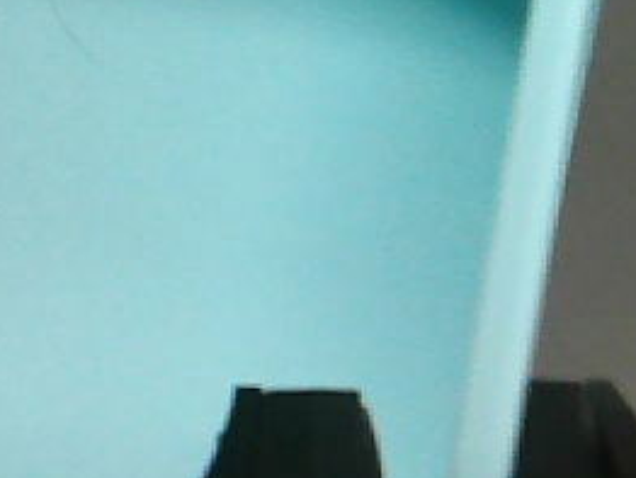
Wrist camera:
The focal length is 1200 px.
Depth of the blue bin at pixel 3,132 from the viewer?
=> 20.4cm
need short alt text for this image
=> Dark gripper fingers straddling a turquoise edge
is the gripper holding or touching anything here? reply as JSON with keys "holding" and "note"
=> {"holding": "unclear", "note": "the pale turquoise edge runs between the two dark fingertips, but a firm grip on it can't be confirmed"}
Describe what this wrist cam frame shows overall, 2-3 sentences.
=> A smooth, light turquoise surface with a paler raised edge or wall on its right fills most of the frame, possibly the inside of a bin or tray. Two dark gripper fingertips poke in from the bottom, one on each side of that edge. A plain grey-brown area is visible at the far right, and the image is a bit blurry.
